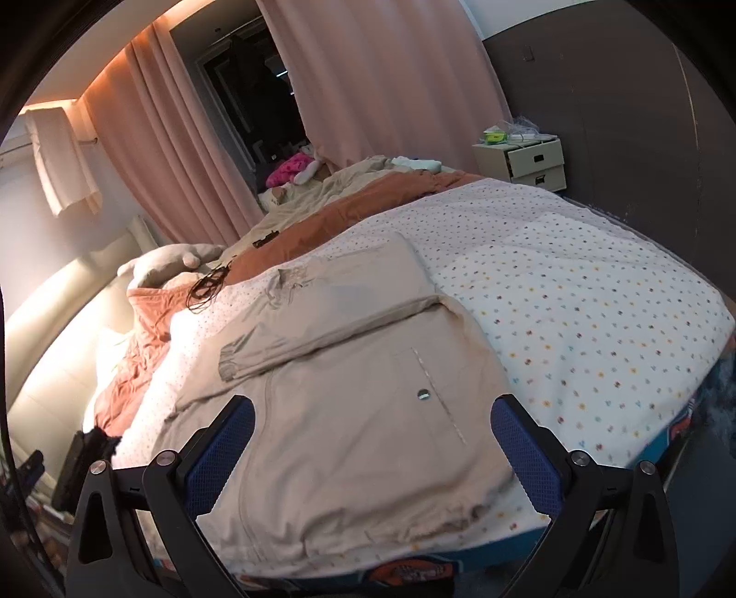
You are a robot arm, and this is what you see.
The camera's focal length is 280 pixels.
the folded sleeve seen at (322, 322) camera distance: 0.552 meters
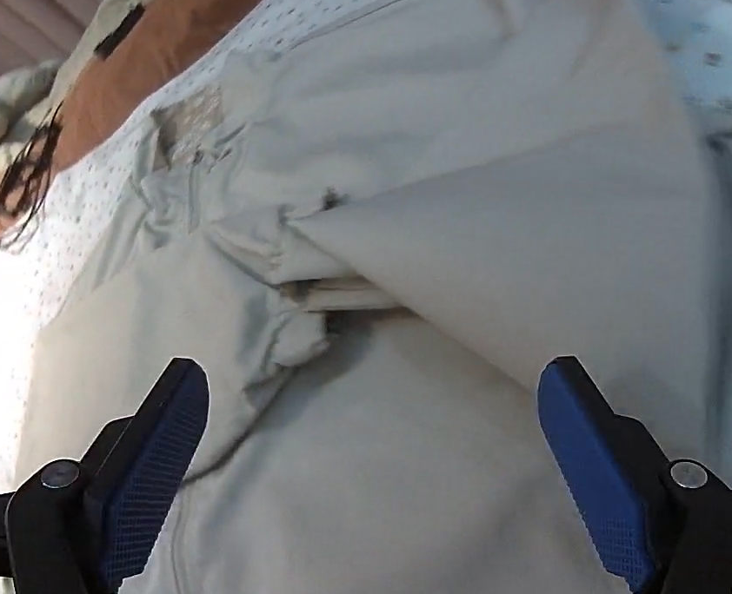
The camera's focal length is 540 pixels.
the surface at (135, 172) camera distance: 0.544 meters
